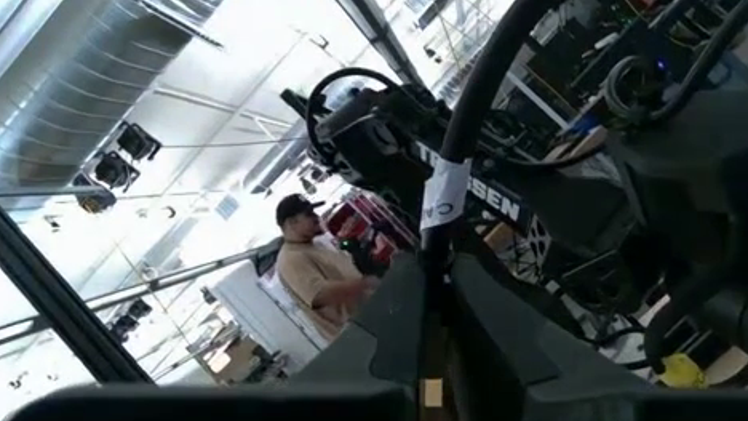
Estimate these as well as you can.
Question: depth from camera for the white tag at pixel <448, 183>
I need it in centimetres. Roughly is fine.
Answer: 10 centimetres.

